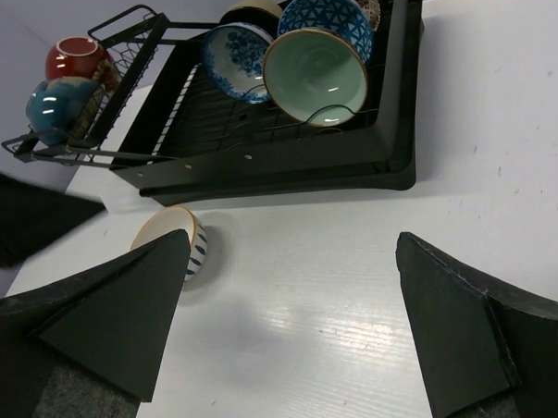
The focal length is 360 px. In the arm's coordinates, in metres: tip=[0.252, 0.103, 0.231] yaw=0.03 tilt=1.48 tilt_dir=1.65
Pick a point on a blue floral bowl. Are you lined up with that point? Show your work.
Blue floral bowl: pixel (235, 47)
Spot straight below the gripper: (421, 346)
Gap right in the picture ≈ -0.167 m
Gap up in the picture ≈ 0.396 m
Picture right, in the arm's axes = (cos(yaw), sin(yaw)) = (cos(0.03), sin(0.03)) = (1.000, 0.030)
Picture up, in the arm's axes = (-sin(yaw), cos(yaw)) = (-0.030, 1.000)
Move = gap right * picture right + gap up * picture up = -0.167 * (1.000, 0.030) + 0.396 * (-0.030, 1.000) = (-0.179, 0.391) m
New position = tip + move = (0.252, 0.103) + (-0.179, 0.391) = (0.073, 0.494) m
Length of the move = sqrt((-0.179)^2 + 0.391^2) = 0.430 m
Lined up (within 0.02 m)? 0.430 >= 0.02, so no
